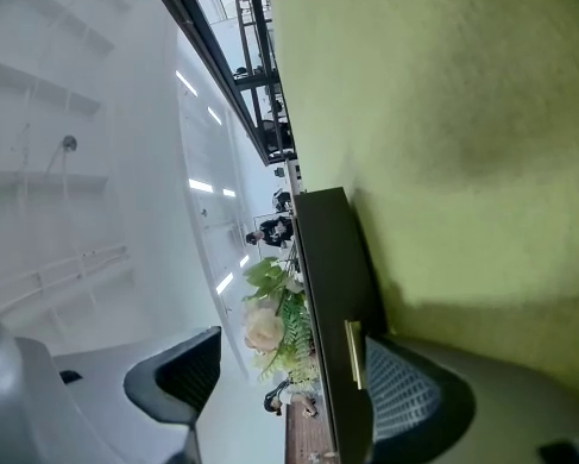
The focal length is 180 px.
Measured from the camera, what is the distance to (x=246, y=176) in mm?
5656

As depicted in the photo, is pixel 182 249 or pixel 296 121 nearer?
pixel 296 121

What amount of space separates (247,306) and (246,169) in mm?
5981

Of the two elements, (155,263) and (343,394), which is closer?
(343,394)

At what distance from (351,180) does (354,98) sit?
0.192 feet

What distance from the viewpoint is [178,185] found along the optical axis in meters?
2.149

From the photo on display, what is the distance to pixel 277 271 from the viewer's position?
9.64 inches

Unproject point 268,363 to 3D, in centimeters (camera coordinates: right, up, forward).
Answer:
(-2.5, -15.2, 17.6)

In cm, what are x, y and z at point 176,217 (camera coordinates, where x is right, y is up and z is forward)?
(-152.2, 22.1, 219.6)

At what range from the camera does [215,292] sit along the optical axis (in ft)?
8.101

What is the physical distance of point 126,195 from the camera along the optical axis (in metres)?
2.096

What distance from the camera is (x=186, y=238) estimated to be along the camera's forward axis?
7.333 ft

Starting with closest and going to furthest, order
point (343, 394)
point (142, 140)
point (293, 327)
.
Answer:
point (343, 394) → point (293, 327) → point (142, 140)

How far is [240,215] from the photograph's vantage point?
585.8cm

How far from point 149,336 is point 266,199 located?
4.811 metres

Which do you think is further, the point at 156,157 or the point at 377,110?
the point at 156,157

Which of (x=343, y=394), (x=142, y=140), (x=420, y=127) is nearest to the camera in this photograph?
(x=420, y=127)

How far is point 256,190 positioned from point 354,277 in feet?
19.455

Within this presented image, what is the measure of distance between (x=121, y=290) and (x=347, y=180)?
3190 millimetres

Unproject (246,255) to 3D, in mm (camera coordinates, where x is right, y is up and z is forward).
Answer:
(-1515, -811, 6201)

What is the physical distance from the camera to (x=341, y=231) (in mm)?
106

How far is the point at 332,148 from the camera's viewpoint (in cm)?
16.4

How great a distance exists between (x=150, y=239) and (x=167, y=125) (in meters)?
1.633
